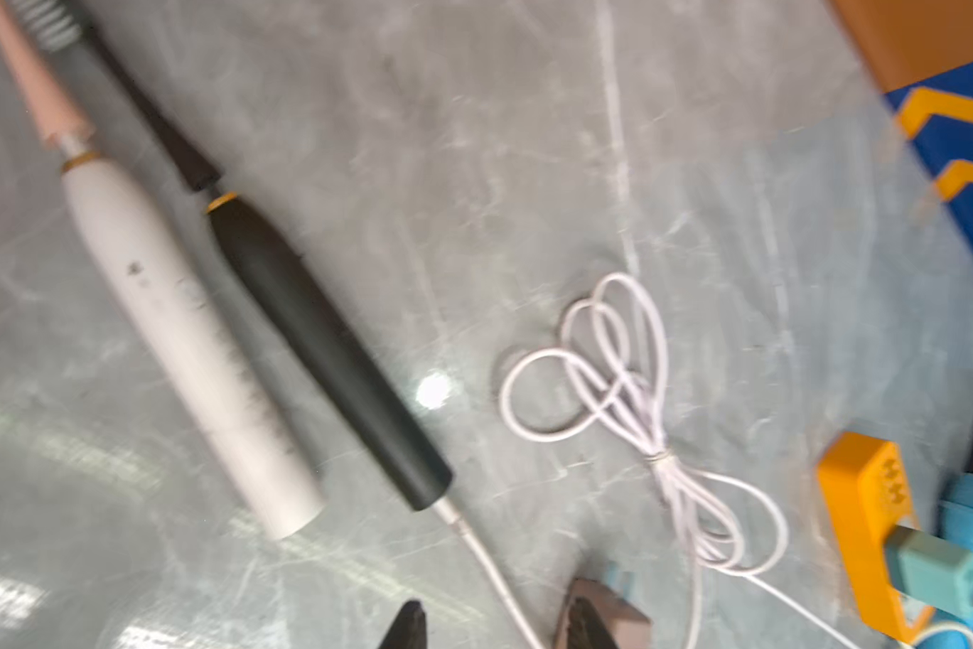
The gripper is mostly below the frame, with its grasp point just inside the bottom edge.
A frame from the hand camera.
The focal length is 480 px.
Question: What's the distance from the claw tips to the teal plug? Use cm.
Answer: 37.5

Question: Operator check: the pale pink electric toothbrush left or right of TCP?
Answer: left

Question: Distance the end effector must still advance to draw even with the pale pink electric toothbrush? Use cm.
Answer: 9.2

